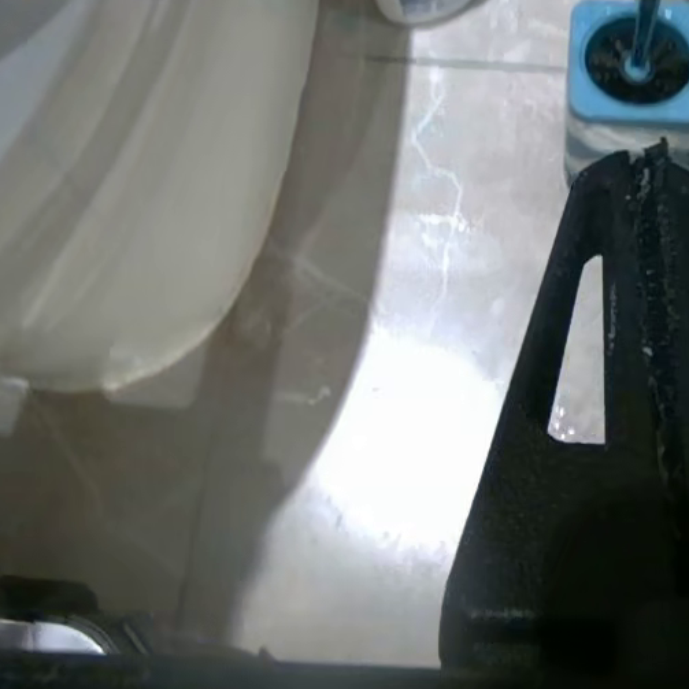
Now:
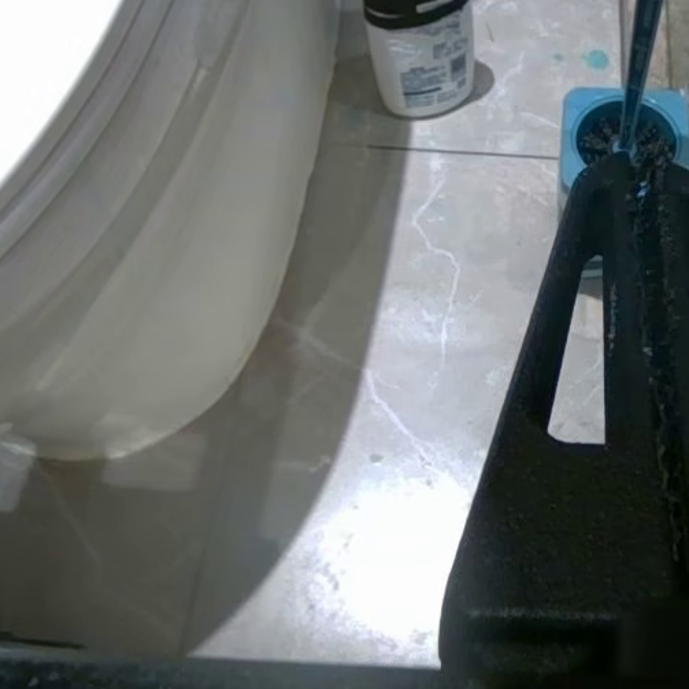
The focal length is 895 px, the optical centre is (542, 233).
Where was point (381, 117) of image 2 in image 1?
[377, 24]
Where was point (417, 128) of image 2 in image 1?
[415, 37]
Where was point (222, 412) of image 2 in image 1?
[217, 342]
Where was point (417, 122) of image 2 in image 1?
[415, 31]
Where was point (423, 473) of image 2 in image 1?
[427, 405]
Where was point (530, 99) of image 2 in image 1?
[536, 5]
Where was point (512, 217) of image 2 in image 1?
[515, 134]
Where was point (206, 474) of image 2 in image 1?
[203, 405]
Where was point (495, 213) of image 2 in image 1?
[496, 130]
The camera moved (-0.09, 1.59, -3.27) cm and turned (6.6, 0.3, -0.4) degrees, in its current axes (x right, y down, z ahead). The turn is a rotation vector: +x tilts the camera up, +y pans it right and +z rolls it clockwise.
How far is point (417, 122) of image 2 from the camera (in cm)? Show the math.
In image 1: (415, 31)
Lens distortion: small
Without the rotation = (415, 31) rotated by (-6.6, -0.3, 0.4) degrees = (414, 136)
Shift in y = 136 - 122 = 14 px
Pixels from centre = 136 - 233 = -97 px
Depth = (focal length * move down - pixels from centre * move ahead) / shift = (895 * 1.59 - (-97) * (-3.27)) / 14 = (1423.05 - 317.19) / 14 = 1105.86 / 14 = 79.0 cm
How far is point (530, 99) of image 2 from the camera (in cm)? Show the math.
In image 1: (536, 5)
Lens distortion: small
Without the rotation = (536, 5) rotated by (-6.6, -0.3, 0.4) degrees = (533, 112)
Shift in y = 112 - 99 = 13 px
Pixels from centre = 112 - 233 = -121 px
Depth = (focal length * move down - pixels from centre * move ahead) / shift = (895 * 1.59 - (-121) * (-3.27)) / 13 = (1423.05 - 395.67) / 13 = 1027.38 / 13 = 79.0 cm
